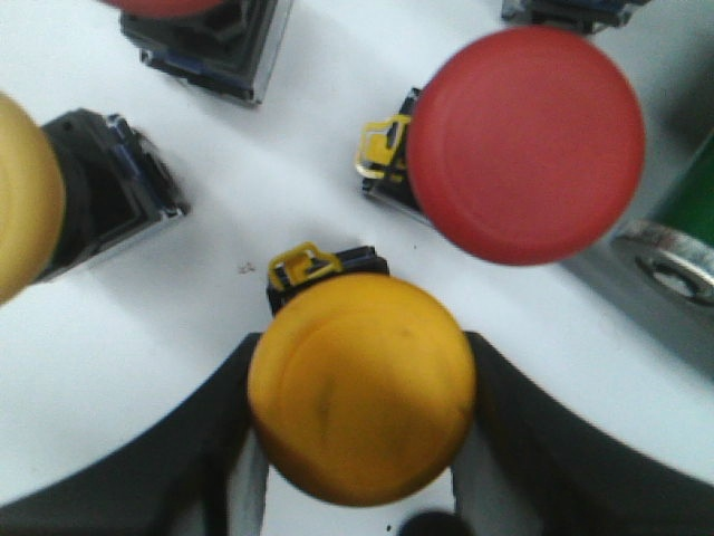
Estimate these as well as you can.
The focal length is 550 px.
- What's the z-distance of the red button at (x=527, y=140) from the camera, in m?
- Approximately 0.087 m.
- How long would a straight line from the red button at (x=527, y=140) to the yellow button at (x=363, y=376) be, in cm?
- About 4.7 cm, straight-line.
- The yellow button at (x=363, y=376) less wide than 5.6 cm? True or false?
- true
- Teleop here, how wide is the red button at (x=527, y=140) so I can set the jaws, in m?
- roughly 0.038 m
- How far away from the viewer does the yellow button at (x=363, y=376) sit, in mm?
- It's roughly 91 mm from the lens.
